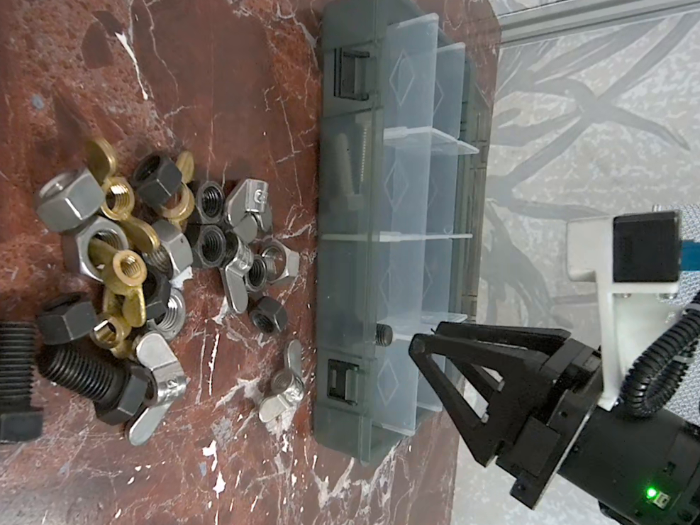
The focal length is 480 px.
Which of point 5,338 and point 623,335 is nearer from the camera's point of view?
point 5,338

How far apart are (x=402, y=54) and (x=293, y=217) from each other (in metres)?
0.126

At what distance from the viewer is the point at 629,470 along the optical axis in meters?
0.257

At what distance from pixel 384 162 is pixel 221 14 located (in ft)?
0.453

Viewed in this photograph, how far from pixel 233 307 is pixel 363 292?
101 millimetres

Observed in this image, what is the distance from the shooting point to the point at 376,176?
1.049 feet

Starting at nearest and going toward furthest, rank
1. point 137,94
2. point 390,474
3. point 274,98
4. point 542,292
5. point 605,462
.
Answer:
point 137,94, point 605,462, point 274,98, point 390,474, point 542,292

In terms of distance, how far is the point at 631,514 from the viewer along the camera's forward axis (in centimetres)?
26.1

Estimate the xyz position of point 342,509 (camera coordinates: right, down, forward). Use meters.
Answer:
(-0.009, 0.201, 0.404)

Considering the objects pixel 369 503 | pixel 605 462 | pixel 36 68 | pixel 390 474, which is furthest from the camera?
pixel 390 474

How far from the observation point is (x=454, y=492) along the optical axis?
0.765 meters

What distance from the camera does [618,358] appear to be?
26.5cm

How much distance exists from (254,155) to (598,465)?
242 millimetres

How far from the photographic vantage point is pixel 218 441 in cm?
26.4

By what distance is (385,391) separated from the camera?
38.8cm

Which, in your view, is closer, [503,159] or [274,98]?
[274,98]

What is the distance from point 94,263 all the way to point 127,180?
4.3 centimetres

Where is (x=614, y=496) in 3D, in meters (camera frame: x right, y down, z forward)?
(0.131, 0.112, 0.261)

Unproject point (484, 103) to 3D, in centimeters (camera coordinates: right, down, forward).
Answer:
(16.6, -19.0, 68.0)

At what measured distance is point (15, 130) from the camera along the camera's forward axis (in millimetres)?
160

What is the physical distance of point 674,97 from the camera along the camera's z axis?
71.0 cm

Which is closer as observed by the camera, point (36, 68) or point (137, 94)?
point (36, 68)

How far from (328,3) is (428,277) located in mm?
220
